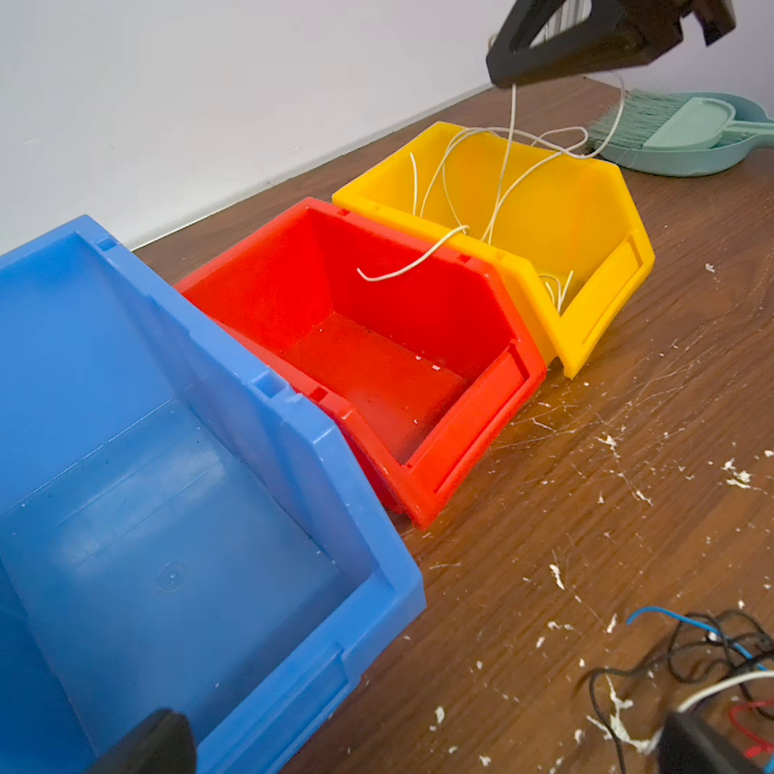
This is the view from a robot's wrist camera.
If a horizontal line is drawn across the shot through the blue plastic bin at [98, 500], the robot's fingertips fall below it.
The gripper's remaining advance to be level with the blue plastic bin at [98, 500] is 18.0 centimeters.
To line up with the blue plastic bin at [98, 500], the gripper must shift left.
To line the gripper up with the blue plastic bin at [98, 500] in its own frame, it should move 18.8 centimeters to the left and 6.9 centimeters down.
